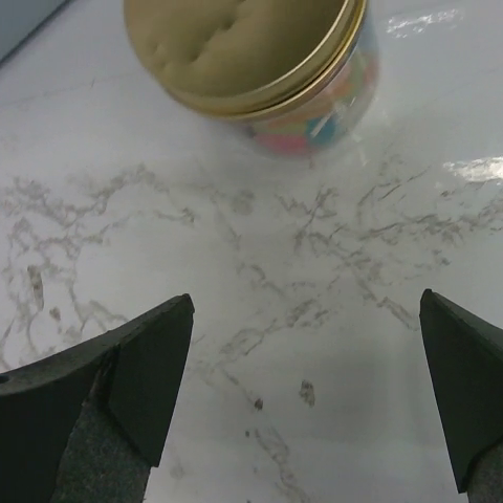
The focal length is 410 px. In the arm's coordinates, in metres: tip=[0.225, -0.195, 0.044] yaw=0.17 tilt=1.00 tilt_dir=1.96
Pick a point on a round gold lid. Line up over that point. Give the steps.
Round gold lid: pixel (231, 57)
Where the gripper would land: (333, 301)
Offset right in the image ≈ -0.012 m
Offset up in the image ≈ 0.078 m
Image right, in the arm's axes = (cos(yaw), sin(yaw)) = (cos(0.17), sin(0.17)) = (0.986, 0.169)
Image up, in the arm's axes = (-sin(yaw), cos(yaw)) = (-0.169, 0.986)
Move = offset right * image right + offset up * image up = -0.012 * (0.986, 0.169) + 0.078 * (-0.169, 0.986) = (-0.025, 0.075) m
Target = tip + move = (0.225, -0.195) + (-0.025, 0.075) = (0.200, -0.120) m
Length of the move = sqrt((-0.025)^2 + 0.075^2) = 0.079 m
Lined up to begin with (within 0.02 m)? 0.079 >= 0.02, so no
